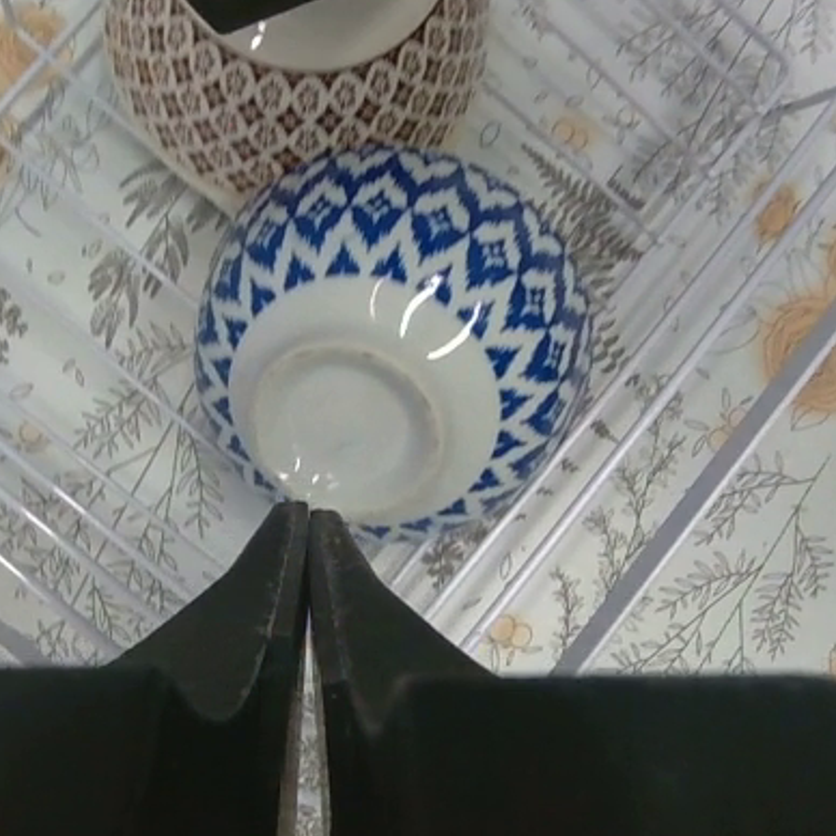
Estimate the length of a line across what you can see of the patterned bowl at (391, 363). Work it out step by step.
Real span ~ 10.2 cm
Opposite edges: (215, 264), (576, 413)
Span in the image = sqrt((576 - 215)**2 + (413 - 264)**2) = 391 px
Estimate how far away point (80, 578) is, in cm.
28.6
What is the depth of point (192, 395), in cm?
28.9
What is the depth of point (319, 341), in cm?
19.9
